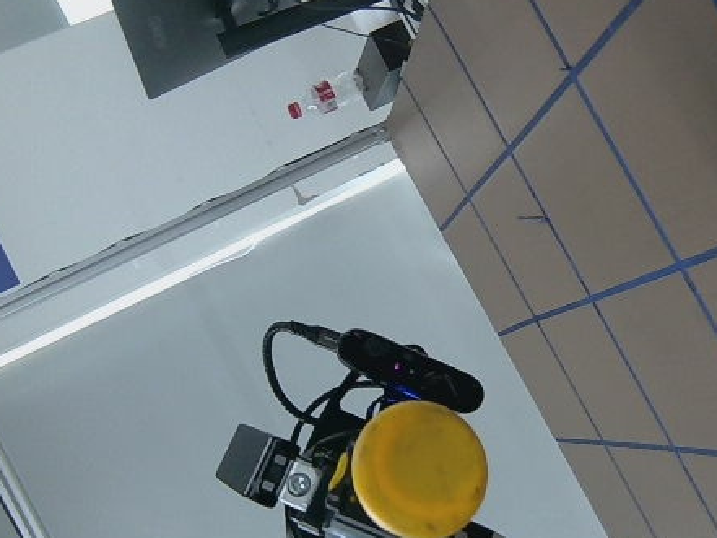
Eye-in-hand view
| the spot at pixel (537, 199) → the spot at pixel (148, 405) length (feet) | 6 |
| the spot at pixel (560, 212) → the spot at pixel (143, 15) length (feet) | 2 |
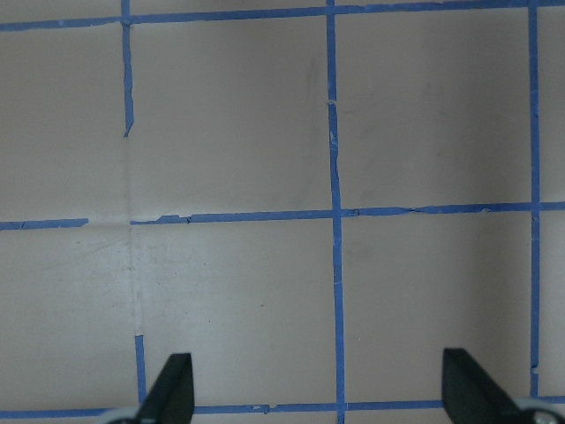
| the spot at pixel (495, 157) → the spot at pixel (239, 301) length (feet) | 1 |
